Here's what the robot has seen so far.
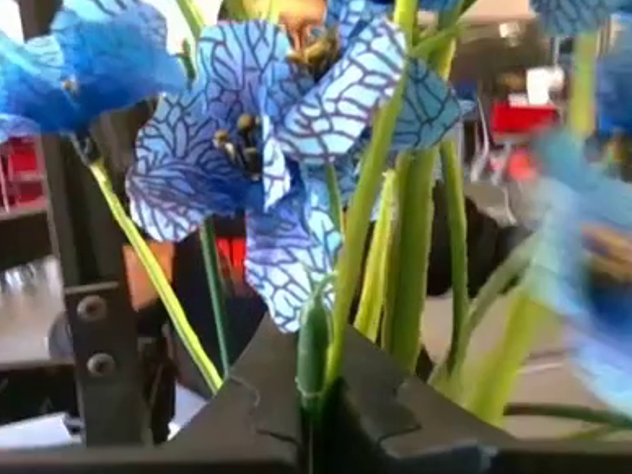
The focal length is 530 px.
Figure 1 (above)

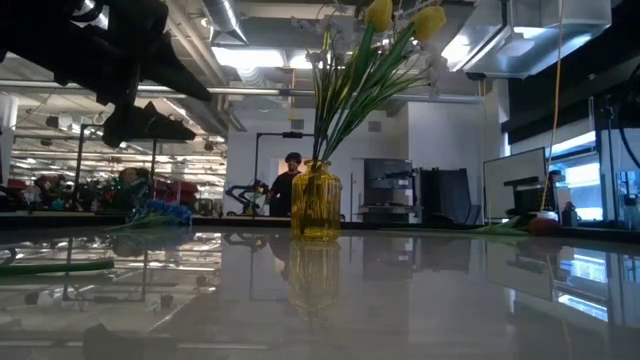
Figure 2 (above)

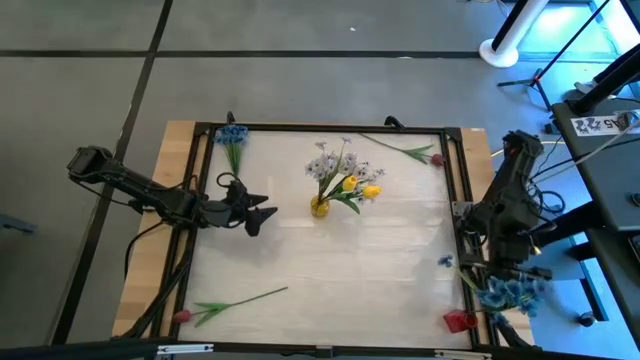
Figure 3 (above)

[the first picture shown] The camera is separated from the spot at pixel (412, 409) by 7cm.
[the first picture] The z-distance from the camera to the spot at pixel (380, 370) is 8cm.
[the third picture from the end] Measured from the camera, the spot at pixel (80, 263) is 18cm away.
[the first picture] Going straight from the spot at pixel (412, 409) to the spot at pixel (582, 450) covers 3cm.
